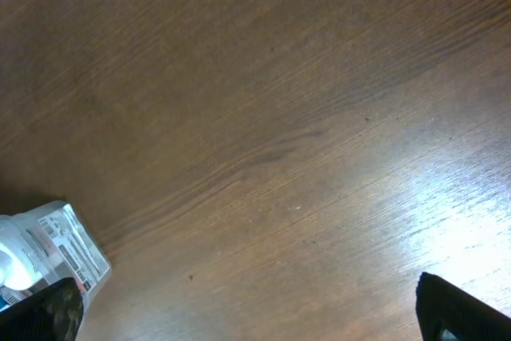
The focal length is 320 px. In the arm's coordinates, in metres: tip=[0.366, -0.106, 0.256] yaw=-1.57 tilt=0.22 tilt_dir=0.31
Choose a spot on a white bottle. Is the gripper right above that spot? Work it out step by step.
White bottle: pixel (2, 267)
Where the gripper would land: (254, 158)
Offset right in the picture ~ -0.219 m
Offset up in the picture ~ -0.086 m
Picture right, in the arm's axes = (cos(yaw), sin(yaw)) = (cos(-1.57), sin(-1.57)) = (0.001, -1.000)
Picture up, in the arm's axes = (-sin(yaw), cos(yaw)) = (1.000, 0.001)
Move = offset right * picture right + offset up * picture up = -0.219 * (0.001, -1.000) + (-0.086) * (1.000, 0.001) = (-0.086, 0.219) m
New position = tip + move = (0.366, -0.106) + (-0.086, 0.219) = (0.280, 0.113) m
Distance to move = sqrt((-0.086)**2 + 0.219**2) = 0.235 m
Lined up (within 0.02 m)? 0.235 >= 0.02, so no
